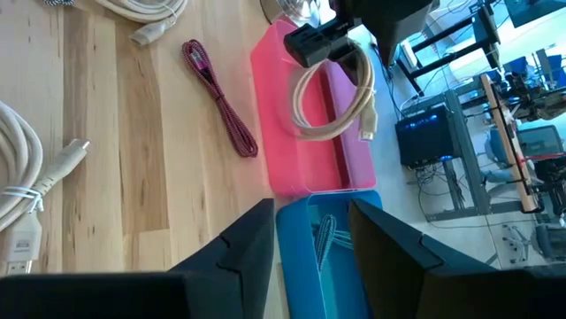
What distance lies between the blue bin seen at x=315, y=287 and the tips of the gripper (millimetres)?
263 millimetres in a straight line.
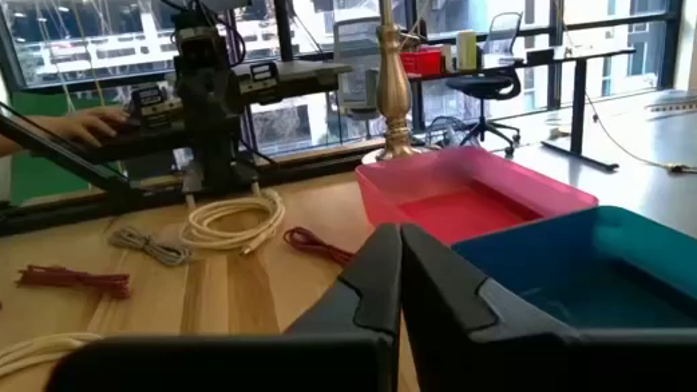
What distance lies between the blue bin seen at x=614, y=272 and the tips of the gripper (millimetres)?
377 millimetres in a straight line.
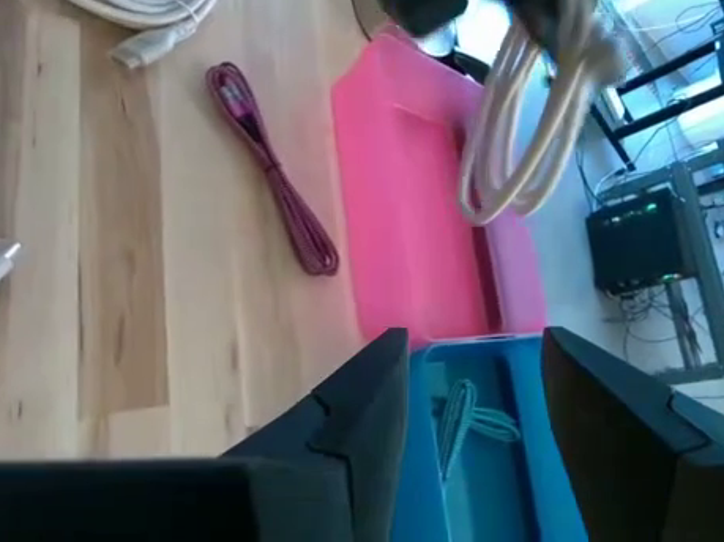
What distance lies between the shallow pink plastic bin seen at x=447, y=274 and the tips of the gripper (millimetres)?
391 millimetres in a straight line.
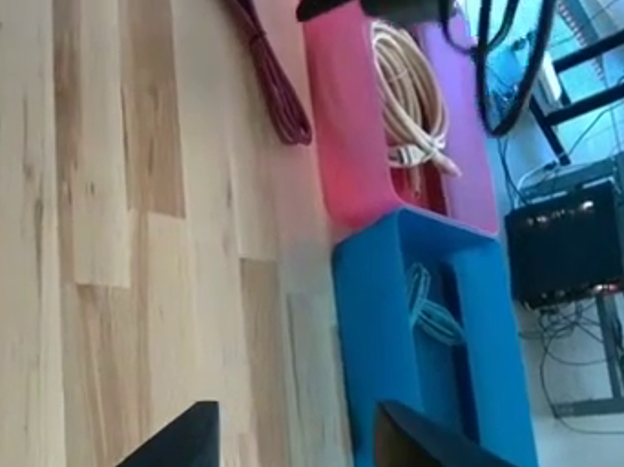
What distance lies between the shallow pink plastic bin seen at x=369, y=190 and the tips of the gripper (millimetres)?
372 millimetres in a straight line.
